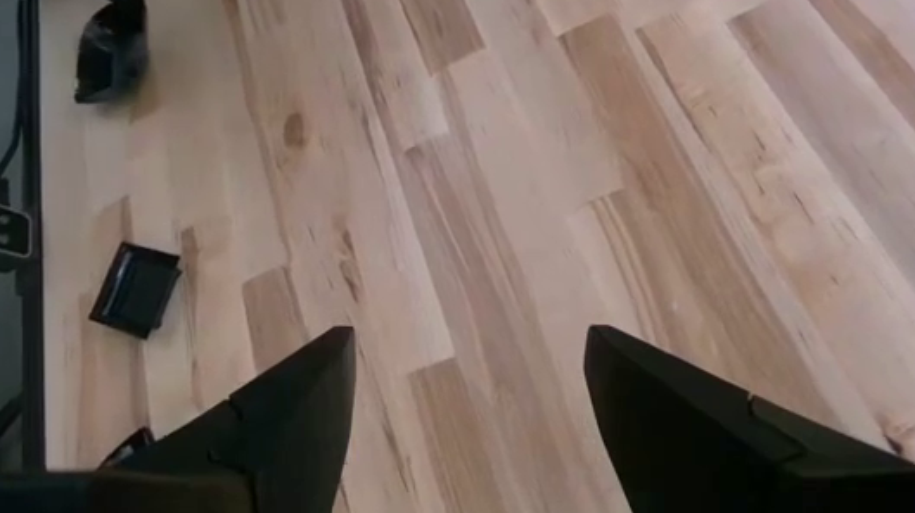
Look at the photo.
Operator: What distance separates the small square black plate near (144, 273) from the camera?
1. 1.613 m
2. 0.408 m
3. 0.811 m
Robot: 2
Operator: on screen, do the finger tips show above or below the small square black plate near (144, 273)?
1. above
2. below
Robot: 2
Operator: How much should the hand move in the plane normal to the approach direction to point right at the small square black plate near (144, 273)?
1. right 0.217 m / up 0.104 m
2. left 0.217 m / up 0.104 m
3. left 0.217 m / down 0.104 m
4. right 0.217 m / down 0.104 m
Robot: 3
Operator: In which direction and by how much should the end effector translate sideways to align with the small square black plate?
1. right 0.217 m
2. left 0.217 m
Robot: 2
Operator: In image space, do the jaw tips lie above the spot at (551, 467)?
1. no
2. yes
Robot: 2
